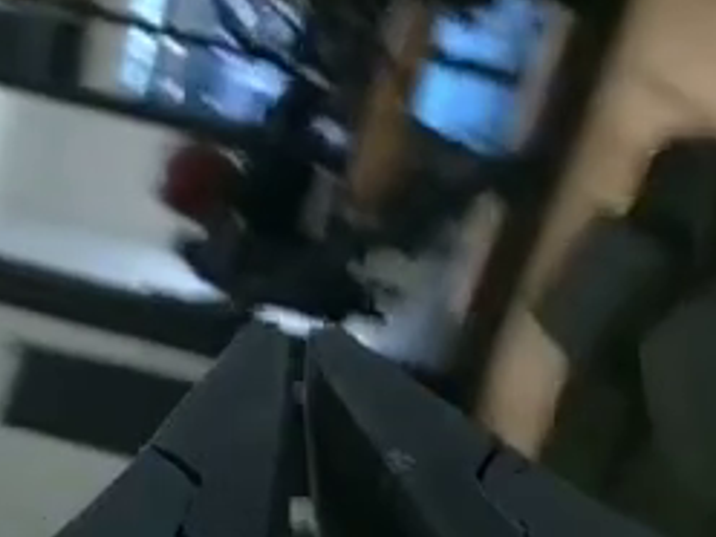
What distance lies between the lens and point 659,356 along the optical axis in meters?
0.40

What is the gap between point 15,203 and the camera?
3685 millimetres

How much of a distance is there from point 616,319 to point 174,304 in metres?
0.41

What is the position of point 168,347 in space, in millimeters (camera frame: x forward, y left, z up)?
(794, 162, -67)

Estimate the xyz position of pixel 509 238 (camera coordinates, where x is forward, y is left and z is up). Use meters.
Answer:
(0.810, -0.123, 0.027)

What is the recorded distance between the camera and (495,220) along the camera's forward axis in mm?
824

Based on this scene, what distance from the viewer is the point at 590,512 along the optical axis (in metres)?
0.07

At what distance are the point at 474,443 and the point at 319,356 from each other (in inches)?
0.96

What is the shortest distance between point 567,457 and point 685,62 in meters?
0.25

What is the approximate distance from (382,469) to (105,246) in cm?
384.8

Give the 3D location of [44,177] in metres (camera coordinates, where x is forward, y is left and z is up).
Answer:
(3.673, 1.270, 0.367)

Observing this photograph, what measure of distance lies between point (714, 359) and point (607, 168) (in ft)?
1.03

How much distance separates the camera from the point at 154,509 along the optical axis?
0.07 meters

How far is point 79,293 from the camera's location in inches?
30.86

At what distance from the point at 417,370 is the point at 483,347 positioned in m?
0.08

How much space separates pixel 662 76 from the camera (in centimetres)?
62.2

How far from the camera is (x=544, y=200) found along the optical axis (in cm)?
78.0

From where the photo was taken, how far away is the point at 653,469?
45.7cm
